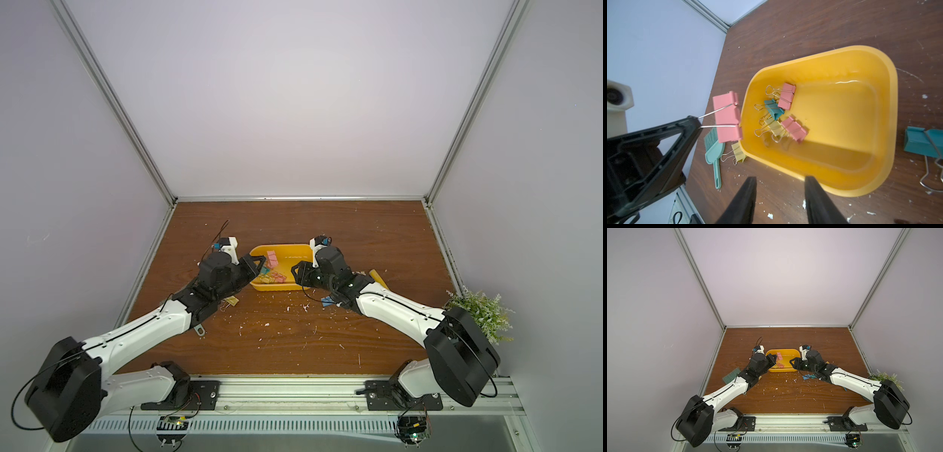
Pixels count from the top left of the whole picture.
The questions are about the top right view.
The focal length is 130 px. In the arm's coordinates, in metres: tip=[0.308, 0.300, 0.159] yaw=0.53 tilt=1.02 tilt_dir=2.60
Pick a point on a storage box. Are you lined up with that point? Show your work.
Storage box: pixel (893, 116)
Going straight down, the gripper lands at: (823, 177)
Offset right in the image: about 0.084 m
Offset up in the image: about 0.055 m
Image right, in the arm's axes = (cos(yaw), sin(yaw)) = (cos(0.53), sin(0.53)) = (0.863, 0.506)
Image up, in the arm's axes = (-sin(yaw), cos(yaw)) = (-0.506, 0.863)
Move = offset right * image right + offset up * image up = 0.084 * (0.863, 0.506) + 0.055 * (-0.506, 0.863) = (0.045, 0.090) m
Target = tip + move = (0.308, 0.300) + (0.045, 0.090) = (0.353, 0.390) m
Distance to move = sqrt(0.045^2 + 0.090^2) = 0.101 m
Lined up (within 0.02 m)? 0.101 >= 0.02, so no
